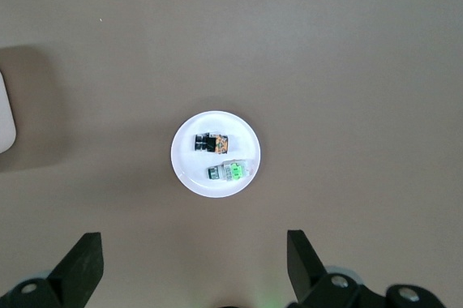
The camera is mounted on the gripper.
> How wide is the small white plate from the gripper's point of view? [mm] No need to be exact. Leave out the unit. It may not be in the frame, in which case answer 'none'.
187
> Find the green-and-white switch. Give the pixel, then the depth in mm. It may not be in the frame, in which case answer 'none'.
(x=229, y=170), 646 millimetres
